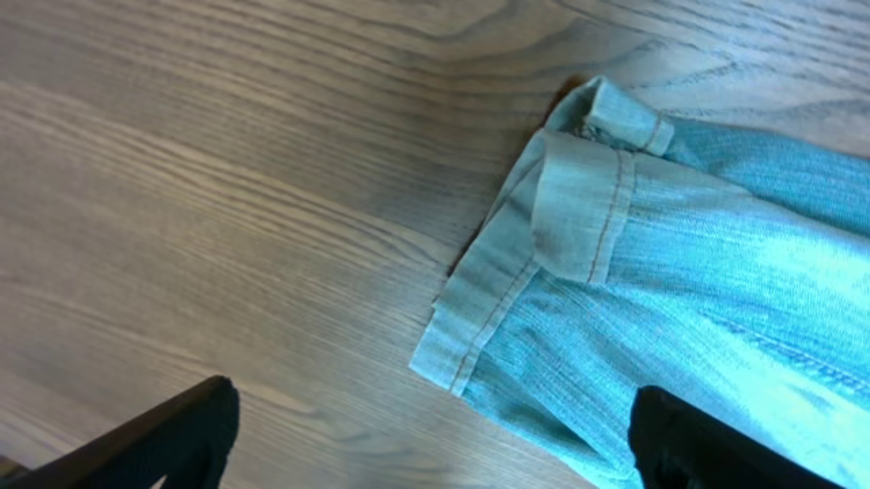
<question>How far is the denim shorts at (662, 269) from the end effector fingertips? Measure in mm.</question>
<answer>152 mm.</answer>
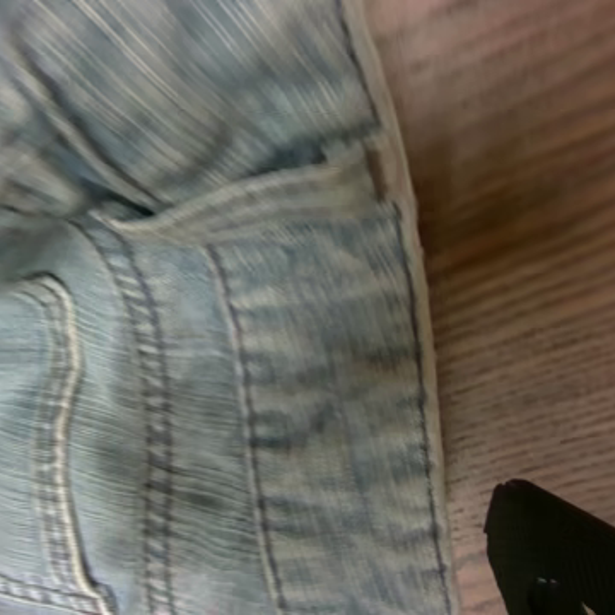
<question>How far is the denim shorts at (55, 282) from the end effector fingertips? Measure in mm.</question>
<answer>92 mm.</answer>
